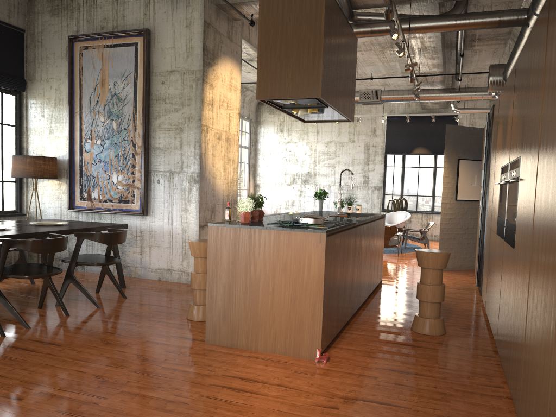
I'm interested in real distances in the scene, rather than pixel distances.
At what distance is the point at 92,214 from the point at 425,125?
12602 mm

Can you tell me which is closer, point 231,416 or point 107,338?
point 231,416

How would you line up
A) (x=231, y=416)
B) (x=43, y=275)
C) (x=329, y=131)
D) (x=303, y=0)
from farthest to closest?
(x=329, y=131), (x=43, y=275), (x=303, y=0), (x=231, y=416)

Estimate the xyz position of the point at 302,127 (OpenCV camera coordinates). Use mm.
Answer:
(965, -3778, 18803)

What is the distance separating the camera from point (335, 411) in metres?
3.57

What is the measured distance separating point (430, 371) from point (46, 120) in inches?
313

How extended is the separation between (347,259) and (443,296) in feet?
4.02

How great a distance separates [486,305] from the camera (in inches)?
256

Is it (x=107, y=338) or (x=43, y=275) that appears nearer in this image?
(x=107, y=338)

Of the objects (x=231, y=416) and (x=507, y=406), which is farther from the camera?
(x=507, y=406)

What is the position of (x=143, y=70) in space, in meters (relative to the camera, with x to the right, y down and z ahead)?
(-2.24, -2.55, 7.99)

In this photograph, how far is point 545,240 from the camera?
2822 mm

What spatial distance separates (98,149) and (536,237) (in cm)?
736

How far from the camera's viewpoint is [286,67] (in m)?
4.63

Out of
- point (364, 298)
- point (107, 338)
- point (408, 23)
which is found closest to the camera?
point (107, 338)

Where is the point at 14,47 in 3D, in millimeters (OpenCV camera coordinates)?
(-4787, -3212, 8757)

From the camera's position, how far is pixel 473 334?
5705mm

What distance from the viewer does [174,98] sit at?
26.2 ft

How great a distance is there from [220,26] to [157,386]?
6.41 metres

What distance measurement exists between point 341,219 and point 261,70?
2.44 meters

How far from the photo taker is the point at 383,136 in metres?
17.8

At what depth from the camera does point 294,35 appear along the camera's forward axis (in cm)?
459

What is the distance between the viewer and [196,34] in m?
7.78
